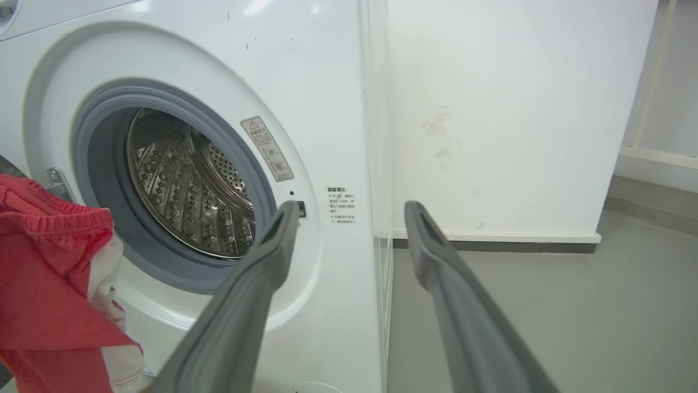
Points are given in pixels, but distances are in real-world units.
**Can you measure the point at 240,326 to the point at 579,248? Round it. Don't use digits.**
forty-six inches

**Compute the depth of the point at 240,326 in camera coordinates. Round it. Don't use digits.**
three inches

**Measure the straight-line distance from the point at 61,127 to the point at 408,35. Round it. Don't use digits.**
thirty-one inches

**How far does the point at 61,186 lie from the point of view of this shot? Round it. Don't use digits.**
seventeen inches

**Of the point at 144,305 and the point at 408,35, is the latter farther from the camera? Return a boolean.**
true

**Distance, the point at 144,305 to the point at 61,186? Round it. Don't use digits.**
ten inches

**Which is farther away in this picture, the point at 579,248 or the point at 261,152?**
the point at 579,248

